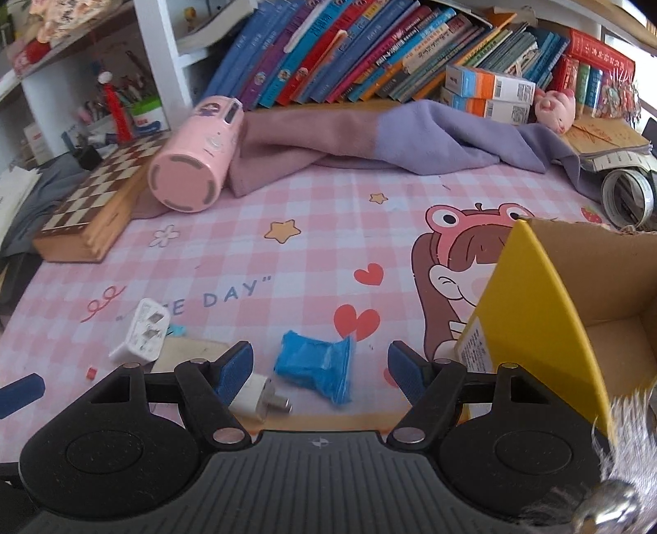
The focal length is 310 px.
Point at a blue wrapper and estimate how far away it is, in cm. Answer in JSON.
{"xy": [313, 364], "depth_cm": 18.3}
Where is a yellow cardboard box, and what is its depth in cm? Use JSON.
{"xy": [566, 307], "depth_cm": 8.2}
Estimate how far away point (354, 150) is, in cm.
34.0
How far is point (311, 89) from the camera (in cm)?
42.8
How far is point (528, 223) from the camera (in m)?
0.114
